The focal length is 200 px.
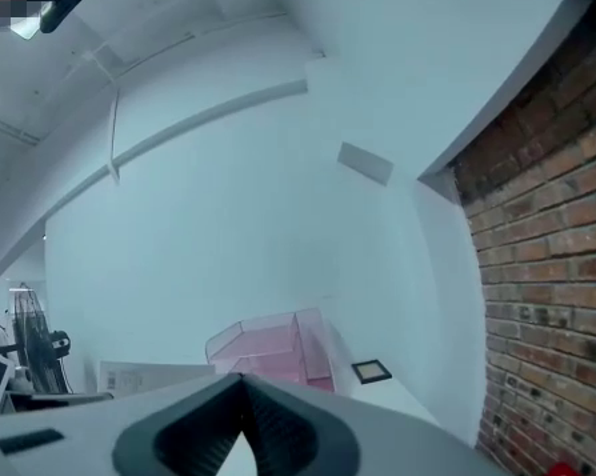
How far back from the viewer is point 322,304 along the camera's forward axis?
2.539 feet

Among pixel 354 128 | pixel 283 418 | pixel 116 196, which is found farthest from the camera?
pixel 116 196

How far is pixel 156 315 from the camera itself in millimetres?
756

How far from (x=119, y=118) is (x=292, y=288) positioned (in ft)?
5.23

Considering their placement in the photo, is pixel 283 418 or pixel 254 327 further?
pixel 254 327

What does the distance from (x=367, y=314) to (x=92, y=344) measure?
5.069 feet

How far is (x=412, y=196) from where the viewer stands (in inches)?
28.26

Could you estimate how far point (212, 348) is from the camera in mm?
445

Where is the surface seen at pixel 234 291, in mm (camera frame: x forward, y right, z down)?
(786, -264, 220)

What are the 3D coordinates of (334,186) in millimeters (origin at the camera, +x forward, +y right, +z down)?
(886, 155, -222)

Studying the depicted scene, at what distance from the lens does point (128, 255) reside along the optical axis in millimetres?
826

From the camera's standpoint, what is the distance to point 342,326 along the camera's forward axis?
754 millimetres

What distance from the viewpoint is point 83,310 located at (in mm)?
750

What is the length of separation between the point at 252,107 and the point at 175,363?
1.36 metres

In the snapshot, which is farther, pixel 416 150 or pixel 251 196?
pixel 251 196

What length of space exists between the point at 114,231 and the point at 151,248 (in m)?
0.33

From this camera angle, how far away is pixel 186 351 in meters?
0.72

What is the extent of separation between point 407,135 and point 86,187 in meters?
1.84

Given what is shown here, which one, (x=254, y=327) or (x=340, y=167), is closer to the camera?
(x=254, y=327)

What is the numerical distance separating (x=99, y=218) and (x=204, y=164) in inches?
30.53

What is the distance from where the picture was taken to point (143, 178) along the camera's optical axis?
927 millimetres

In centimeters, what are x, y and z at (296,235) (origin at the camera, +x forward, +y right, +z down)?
(83.8, -0.5, -1.1)

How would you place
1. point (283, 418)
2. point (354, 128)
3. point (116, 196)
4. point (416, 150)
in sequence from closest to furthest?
1. point (283, 418)
2. point (416, 150)
3. point (354, 128)
4. point (116, 196)
